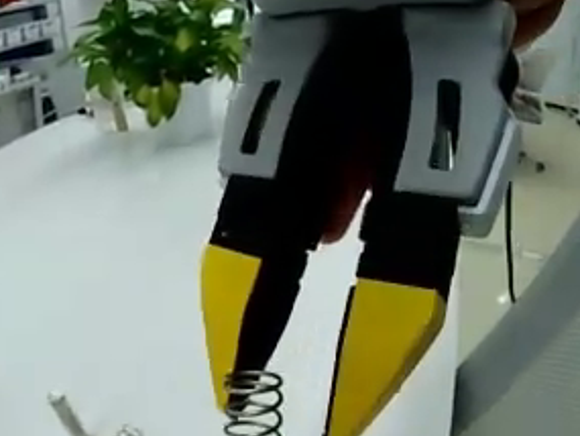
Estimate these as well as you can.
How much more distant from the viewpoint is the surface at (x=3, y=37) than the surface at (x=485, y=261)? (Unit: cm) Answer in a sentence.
The front-to-back separation from the surface at (x=485, y=261) back to the surface at (x=3, y=37) is 267.0 cm.
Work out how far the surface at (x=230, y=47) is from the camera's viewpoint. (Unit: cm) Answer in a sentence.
The surface at (x=230, y=47) has a depth from the camera of 76.8 cm.
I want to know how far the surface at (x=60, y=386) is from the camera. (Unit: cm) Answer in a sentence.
The depth at the surface at (x=60, y=386) is 29.5 cm.
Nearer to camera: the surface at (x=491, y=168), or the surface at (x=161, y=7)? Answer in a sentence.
Of the surface at (x=491, y=168) and the surface at (x=161, y=7), nearest the camera position is the surface at (x=491, y=168).
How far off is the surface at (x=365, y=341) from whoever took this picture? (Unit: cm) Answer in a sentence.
Judging by eye, the surface at (x=365, y=341) is 9.8 cm from the camera.
